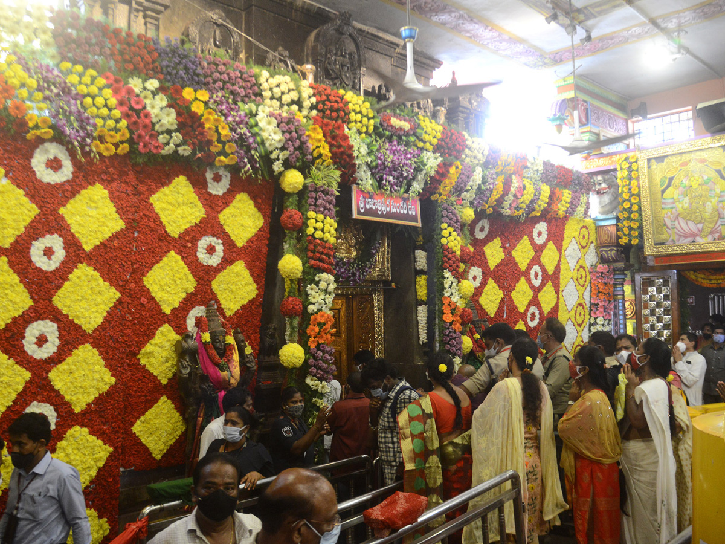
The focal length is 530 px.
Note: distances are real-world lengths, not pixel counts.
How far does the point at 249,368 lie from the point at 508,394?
2.94 metres

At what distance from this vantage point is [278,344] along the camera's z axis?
6094 mm

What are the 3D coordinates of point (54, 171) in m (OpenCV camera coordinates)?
(-2.72, -0.88, 4.71)

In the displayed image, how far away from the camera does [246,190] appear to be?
241 inches

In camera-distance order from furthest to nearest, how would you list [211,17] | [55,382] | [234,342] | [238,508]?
[211,17], [234,342], [55,382], [238,508]

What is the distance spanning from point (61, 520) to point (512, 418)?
9.60 ft

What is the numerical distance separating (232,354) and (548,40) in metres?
10.1

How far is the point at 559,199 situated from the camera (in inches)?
409

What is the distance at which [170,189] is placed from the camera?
5480 millimetres

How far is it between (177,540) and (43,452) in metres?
1.37

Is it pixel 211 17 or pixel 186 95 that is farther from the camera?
pixel 211 17

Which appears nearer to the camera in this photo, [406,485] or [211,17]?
[406,485]

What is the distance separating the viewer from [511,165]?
8930 mm

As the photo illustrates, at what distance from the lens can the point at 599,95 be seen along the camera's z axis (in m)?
14.6

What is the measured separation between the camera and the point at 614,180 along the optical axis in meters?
11.5

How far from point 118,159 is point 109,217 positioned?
1.85ft

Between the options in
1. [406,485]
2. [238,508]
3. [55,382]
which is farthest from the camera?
[55,382]

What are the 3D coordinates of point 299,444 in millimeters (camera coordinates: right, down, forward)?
(-459, 1254, 3879)

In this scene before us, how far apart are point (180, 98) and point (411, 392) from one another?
3504mm

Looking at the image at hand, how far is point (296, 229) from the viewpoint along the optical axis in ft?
20.0

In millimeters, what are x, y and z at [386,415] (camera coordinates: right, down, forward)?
(181, 1061, 3945)

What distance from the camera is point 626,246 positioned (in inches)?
464

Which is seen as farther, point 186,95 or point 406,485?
point 186,95
